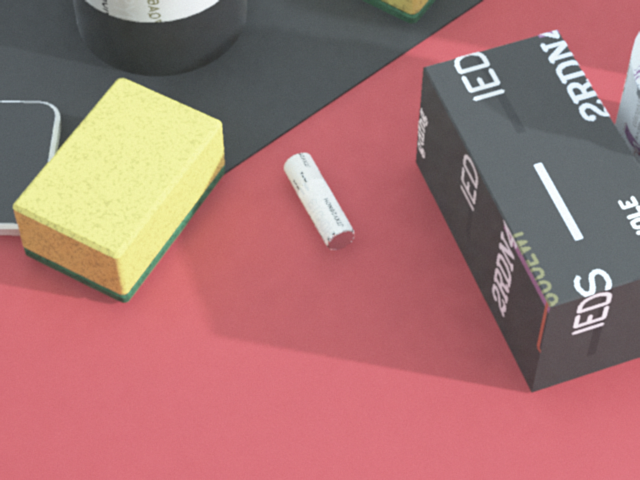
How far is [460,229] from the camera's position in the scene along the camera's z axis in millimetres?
743

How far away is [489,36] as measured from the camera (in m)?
0.831

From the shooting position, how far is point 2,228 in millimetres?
751

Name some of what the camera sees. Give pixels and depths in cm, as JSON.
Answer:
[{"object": "box", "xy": [537, 203], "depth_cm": 68.2}]

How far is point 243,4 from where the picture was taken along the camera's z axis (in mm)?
820

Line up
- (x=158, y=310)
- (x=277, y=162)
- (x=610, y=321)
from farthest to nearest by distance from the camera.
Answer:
(x=277, y=162) > (x=158, y=310) > (x=610, y=321)

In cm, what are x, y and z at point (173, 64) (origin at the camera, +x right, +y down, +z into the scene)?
(-7.3, -8.7, 80.6)

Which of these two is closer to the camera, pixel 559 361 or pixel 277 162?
pixel 559 361

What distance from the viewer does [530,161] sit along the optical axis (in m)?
0.695

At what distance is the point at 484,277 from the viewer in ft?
2.388

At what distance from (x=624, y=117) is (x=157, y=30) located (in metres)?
0.229

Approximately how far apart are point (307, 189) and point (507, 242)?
0.117m

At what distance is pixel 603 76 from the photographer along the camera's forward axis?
2.675 feet

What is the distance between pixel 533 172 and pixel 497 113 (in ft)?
0.115

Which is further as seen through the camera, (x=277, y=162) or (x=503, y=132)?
(x=277, y=162)

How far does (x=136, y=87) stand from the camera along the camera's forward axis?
758 millimetres

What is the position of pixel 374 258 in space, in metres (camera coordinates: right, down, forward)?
(0.025, 0.009, 0.752)

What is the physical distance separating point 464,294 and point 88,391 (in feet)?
0.575
